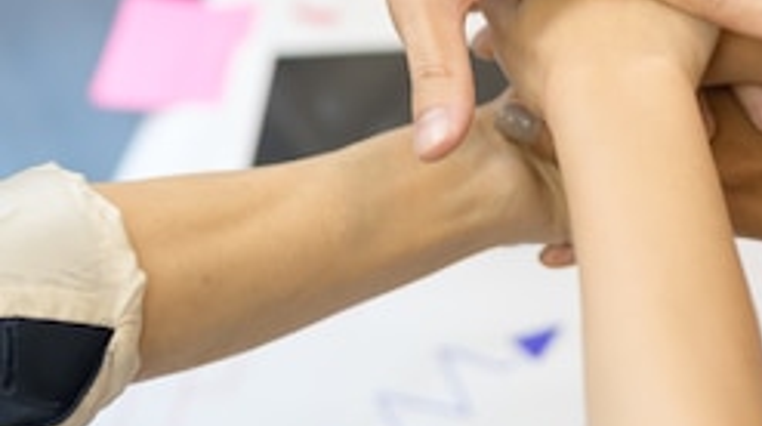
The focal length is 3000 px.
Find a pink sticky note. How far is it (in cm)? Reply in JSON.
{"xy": [168, 50], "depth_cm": 151.5}
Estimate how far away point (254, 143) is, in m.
1.459
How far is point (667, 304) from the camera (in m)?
1.100
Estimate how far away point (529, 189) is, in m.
1.296
